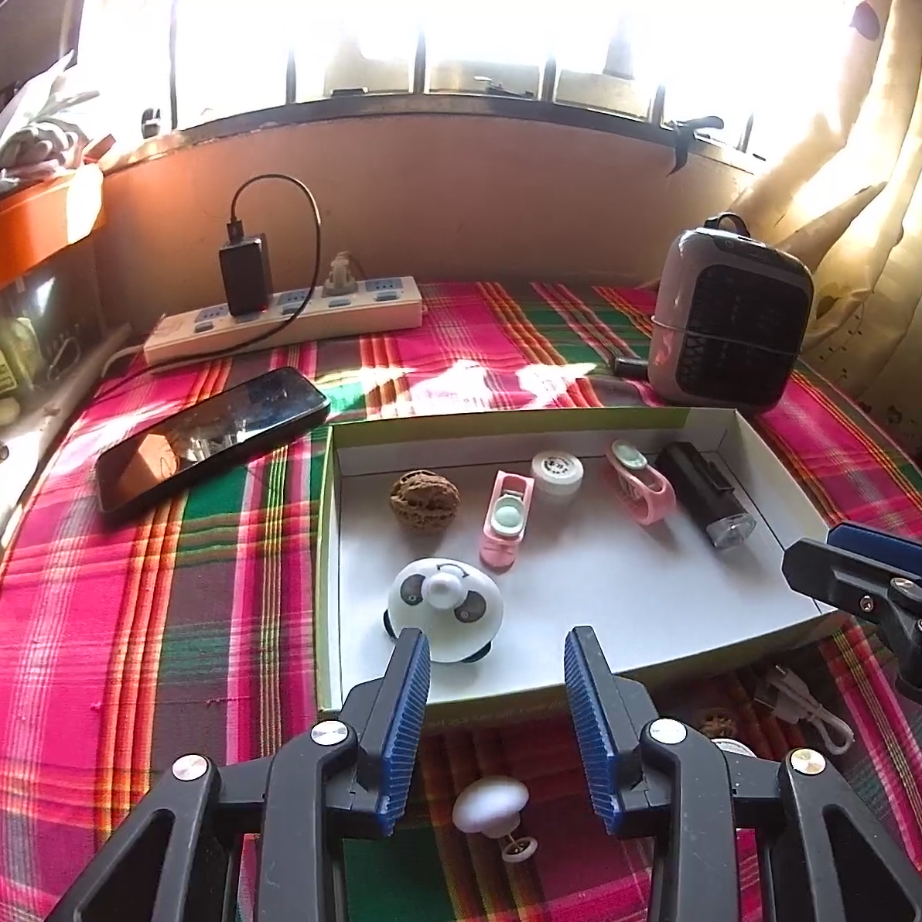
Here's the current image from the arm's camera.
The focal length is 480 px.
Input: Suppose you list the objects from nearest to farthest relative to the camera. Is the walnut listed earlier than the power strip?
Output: yes
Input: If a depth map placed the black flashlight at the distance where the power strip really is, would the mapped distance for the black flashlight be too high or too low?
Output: too high
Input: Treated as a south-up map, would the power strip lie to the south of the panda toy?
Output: yes
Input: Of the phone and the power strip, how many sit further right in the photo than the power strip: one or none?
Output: none
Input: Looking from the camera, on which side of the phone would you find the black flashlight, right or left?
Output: right
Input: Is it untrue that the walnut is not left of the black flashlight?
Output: yes
